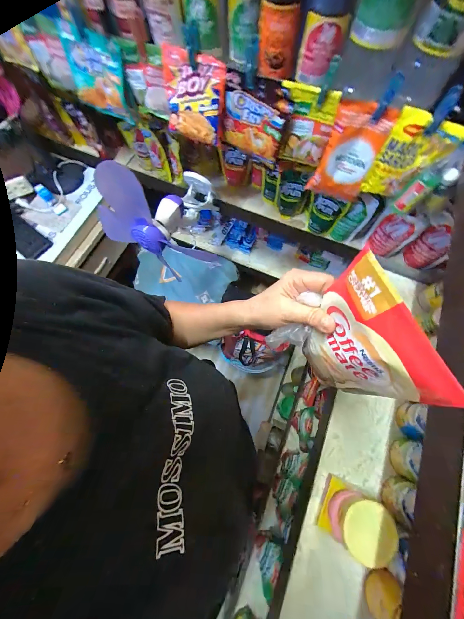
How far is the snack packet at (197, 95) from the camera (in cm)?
45.7
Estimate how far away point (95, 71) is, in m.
0.49
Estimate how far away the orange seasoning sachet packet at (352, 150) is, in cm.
43.4
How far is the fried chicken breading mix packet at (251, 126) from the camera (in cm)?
46.3
